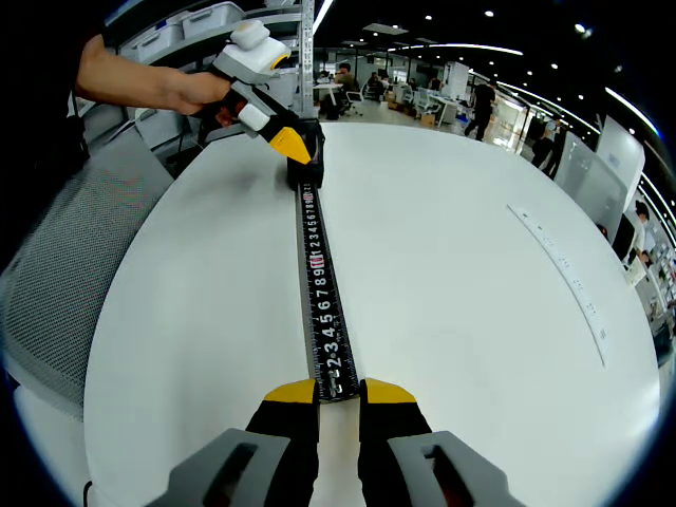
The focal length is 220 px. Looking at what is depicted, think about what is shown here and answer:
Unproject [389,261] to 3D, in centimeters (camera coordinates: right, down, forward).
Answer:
(4.2, -0.7, 19.0)

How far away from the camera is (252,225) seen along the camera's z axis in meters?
0.215

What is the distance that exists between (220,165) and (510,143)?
17.660 feet

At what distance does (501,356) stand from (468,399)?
0.048 metres

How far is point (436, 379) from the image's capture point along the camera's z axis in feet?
0.411

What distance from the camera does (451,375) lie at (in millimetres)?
127

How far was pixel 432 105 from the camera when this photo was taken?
3.214 metres

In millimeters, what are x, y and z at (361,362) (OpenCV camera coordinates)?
(13, 59, 133)

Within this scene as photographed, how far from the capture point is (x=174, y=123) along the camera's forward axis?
0.768 meters

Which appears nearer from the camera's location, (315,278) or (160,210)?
(315,278)

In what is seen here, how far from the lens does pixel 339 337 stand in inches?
5.02

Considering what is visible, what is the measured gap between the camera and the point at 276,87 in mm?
808

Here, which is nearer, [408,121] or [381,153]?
[381,153]

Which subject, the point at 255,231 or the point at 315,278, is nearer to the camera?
the point at 315,278

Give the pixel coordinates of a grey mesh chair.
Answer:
(63, 275)

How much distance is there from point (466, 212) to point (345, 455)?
0.287m

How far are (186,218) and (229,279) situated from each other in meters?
0.140

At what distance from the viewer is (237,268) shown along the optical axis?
0.582ft
